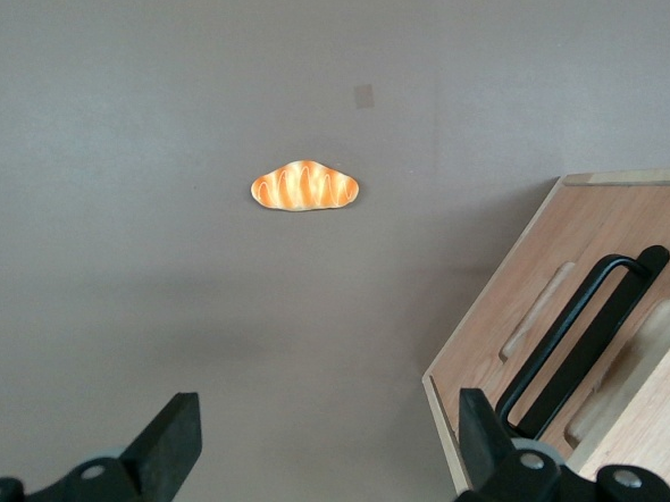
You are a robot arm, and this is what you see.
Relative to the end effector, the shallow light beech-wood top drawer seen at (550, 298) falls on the right.
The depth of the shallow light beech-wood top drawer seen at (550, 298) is 17.3 inches.
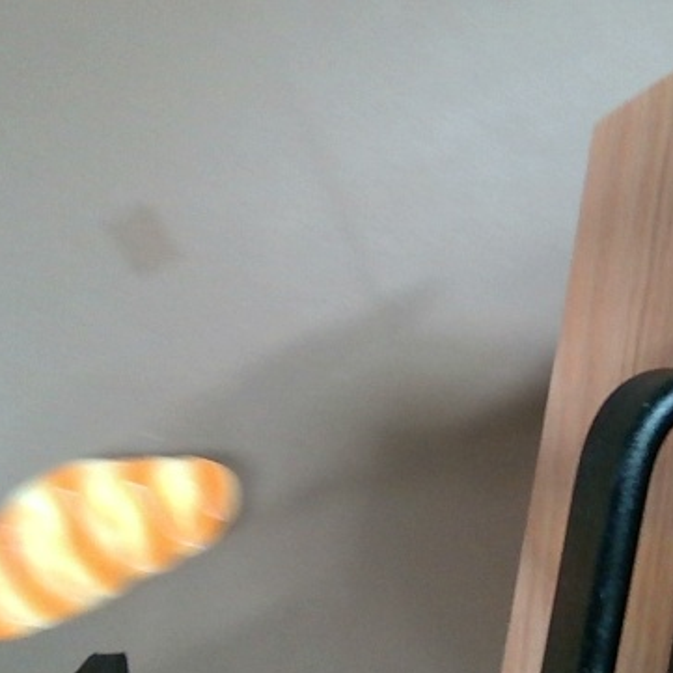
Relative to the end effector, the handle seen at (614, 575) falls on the right.
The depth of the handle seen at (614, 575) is 4.5 inches.
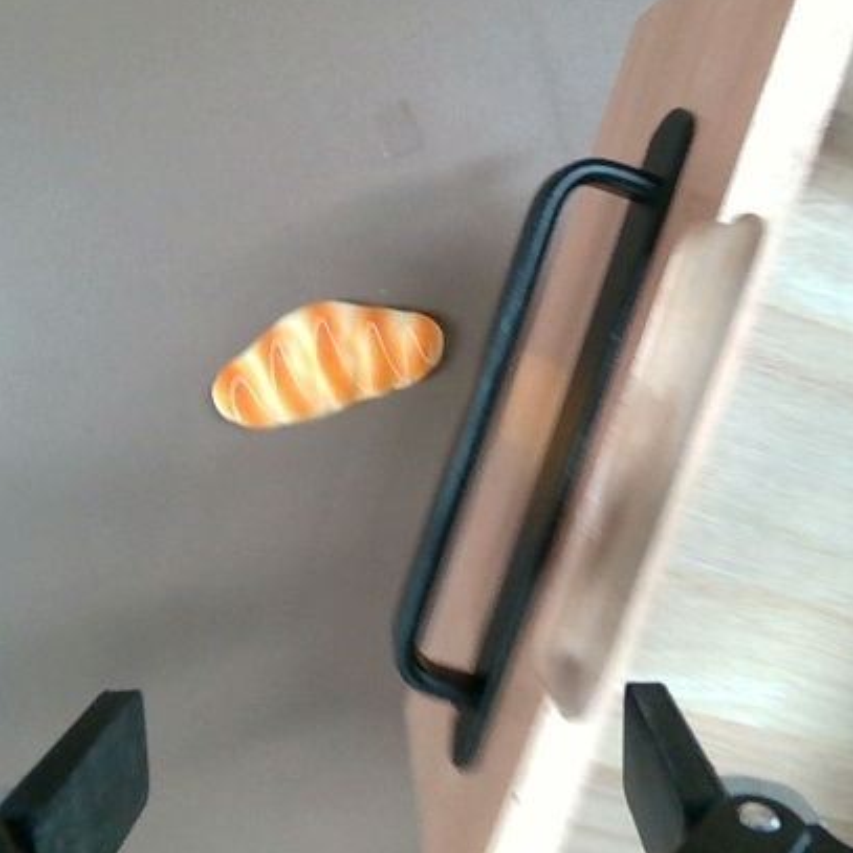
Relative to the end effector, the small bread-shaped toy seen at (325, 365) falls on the left.
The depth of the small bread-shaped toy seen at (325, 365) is 18.0 inches.
